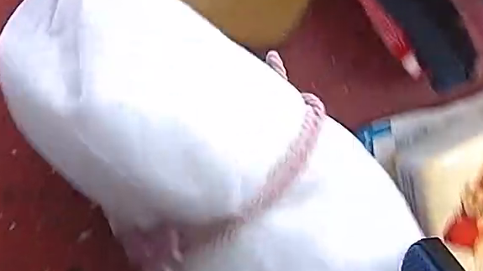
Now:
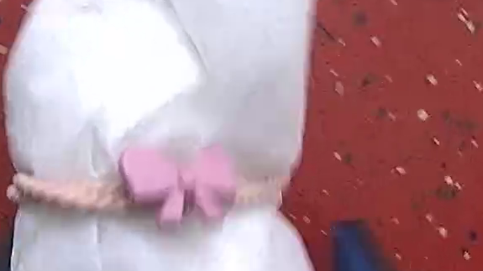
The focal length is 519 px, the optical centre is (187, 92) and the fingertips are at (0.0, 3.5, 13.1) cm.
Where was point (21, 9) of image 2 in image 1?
[12, 154]
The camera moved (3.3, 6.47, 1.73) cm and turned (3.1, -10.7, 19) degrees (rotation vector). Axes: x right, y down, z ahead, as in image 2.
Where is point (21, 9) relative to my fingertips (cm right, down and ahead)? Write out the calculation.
In image 1: (12, 154)
Lens distortion: small
With the camera's turn undone = (12, 154) rotated by (-3.1, 10.7, -19) degrees = (145, 216)
Disparity in y = 216 − 9 = 207 px
Pixels from centre = 216 − 92 = 124 px
Depth = (focal length × move down − pixels from centre × move ahead) ÷ disparity = (519 × 6.47 − 124 × 1.73) ÷ 207 = (3357.93 − 214.52) ÷ 207 = 3143.41 ÷ 207 = 15.2 cm
Right of the camera ≈ -5.1 cm
Down from the camera ≈ -2.5 cm
Offset = (right, down, depth) − fingertips = (-5.1, -2.5, 15.2) − (0.0, 3.5, 13.1) = (-5.1, -6.0, 2.1) cm
Between the fingers? no
